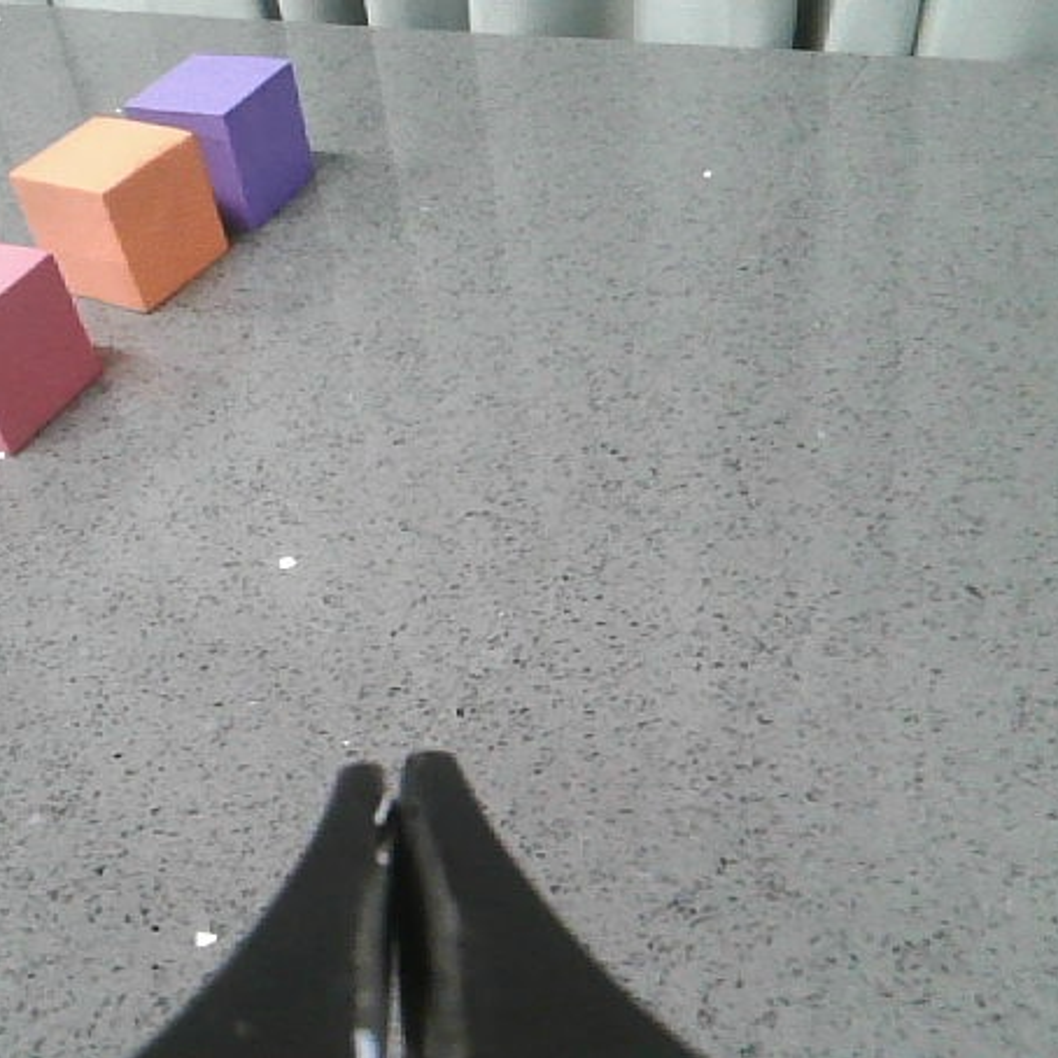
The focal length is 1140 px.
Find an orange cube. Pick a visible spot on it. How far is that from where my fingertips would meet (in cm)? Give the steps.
Where the fingertips would meet: pixel (422, 847), depth ~ 11.7 cm
Orange cube: pixel (117, 196), depth ~ 49.2 cm
Ahead = object depth - fingertip depth = 49.2 - 11.7 = 37.5 cm
Right of the fingertips ~ -12.1 cm
Down from the fingertips ~ -17.5 cm
Distance = sqrt(ahead**2 + right**2 + down**2) = sqrt(37.5**2 + (-12.1)**2 + (-17.5)**2) = 43.1 cm
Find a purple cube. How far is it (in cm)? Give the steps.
Pixel: (231, 99)
Edge pixels: (184, 63), (299, 188)
Size in the image = sqrt((299 - 184)**2 + (188 - 63)**2) = 170 px
True size ~ 8.0 cm
Depth = focal length * true size / size in the image = 1140 * 8.0 / 170 = 53.6 cm
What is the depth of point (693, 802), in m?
0.30
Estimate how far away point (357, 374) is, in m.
0.46
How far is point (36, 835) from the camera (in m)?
0.33
